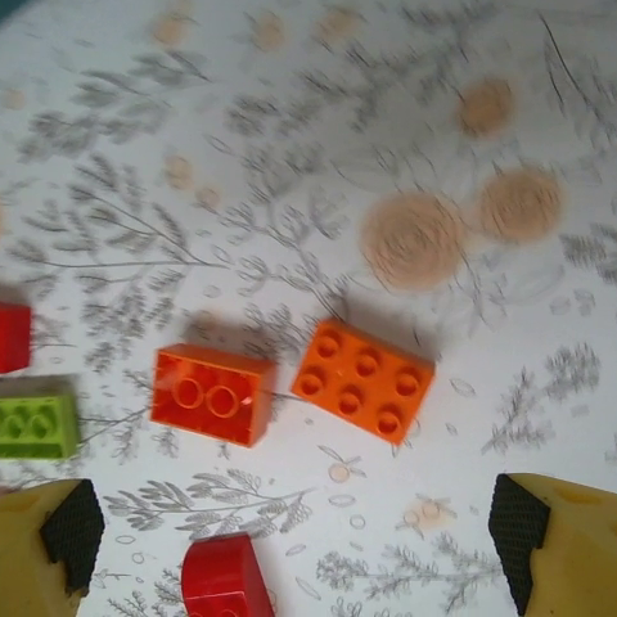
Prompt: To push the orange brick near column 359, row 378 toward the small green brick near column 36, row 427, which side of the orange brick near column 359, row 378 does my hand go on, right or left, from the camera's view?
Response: Right

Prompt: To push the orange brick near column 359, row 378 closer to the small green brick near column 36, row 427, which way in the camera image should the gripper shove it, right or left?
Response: Left

